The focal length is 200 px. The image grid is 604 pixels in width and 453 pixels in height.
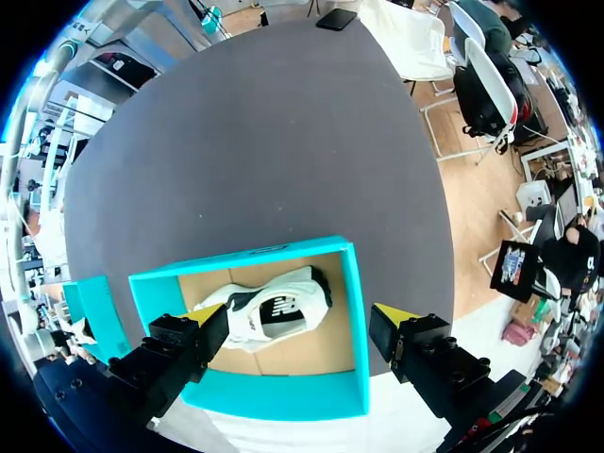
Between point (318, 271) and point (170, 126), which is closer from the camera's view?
point (318, 271)

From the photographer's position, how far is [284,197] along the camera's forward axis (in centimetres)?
35.6

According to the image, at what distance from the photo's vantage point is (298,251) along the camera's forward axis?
21.6 centimetres

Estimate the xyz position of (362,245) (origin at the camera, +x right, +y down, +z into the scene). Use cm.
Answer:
(11.2, 2.6, 34.3)

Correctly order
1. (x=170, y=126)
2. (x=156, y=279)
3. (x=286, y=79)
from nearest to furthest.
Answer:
(x=156, y=279), (x=286, y=79), (x=170, y=126)

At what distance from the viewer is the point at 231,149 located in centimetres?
36.6

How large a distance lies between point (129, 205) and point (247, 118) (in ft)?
1.341

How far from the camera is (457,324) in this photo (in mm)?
1010

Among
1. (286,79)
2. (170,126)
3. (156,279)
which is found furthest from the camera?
(170,126)

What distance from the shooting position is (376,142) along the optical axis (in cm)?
33.4

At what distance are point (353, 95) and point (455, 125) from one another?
1.299 m

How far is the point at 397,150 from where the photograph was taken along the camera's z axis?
329 mm

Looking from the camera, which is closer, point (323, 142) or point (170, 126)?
point (323, 142)

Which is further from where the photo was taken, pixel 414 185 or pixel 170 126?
pixel 170 126

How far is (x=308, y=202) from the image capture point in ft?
1.155

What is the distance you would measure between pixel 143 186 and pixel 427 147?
67.8 cm

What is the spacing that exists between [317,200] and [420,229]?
20.4cm

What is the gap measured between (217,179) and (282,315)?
0.287m

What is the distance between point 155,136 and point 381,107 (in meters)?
0.568

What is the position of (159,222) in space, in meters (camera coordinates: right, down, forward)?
(-0.335, -0.022, 0.393)

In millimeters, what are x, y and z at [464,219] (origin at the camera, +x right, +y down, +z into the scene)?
(1099, -80, 996)

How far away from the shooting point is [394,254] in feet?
1.104

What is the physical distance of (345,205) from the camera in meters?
0.344
